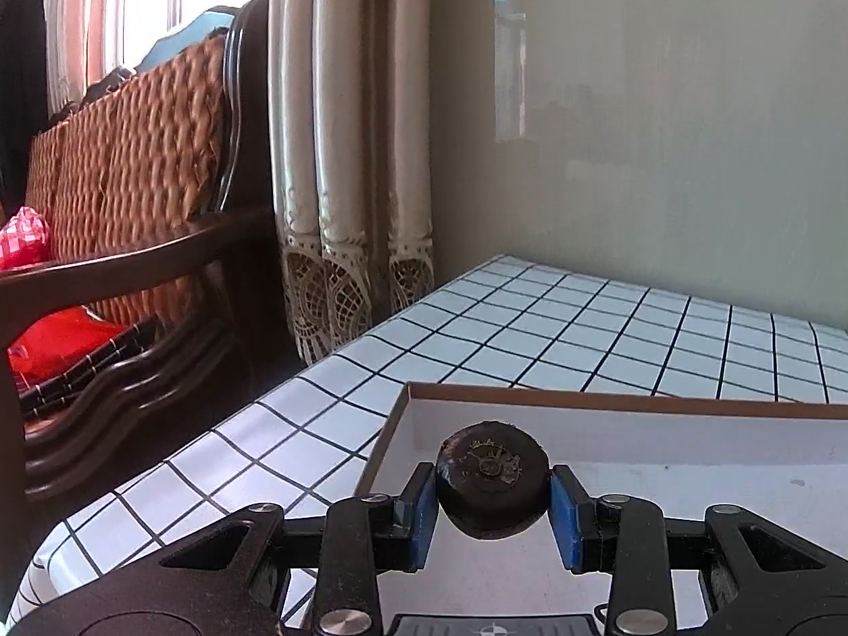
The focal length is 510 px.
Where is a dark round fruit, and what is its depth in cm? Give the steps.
Location: (492, 472)
Edge pixels: (492, 422), (492, 539)
Size in the image = 539 − 422 = 117 px
Actual size ≈ 3.3 cm
Depth = focal length × actual size ÷ size in the image = 510 × 3.3 ÷ 117 = 14.4 cm
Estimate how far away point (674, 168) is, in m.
0.508
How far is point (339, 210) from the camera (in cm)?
55.5
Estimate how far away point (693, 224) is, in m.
0.523
